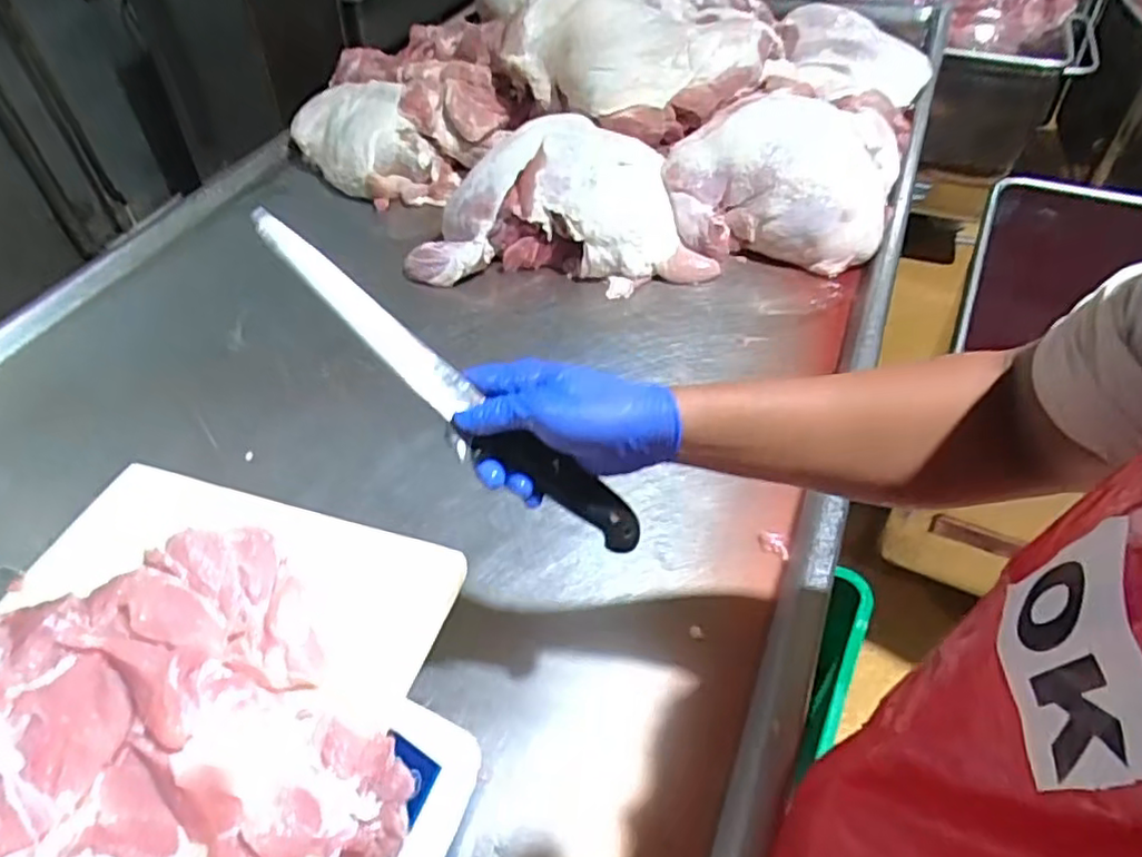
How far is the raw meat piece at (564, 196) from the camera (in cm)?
106.5
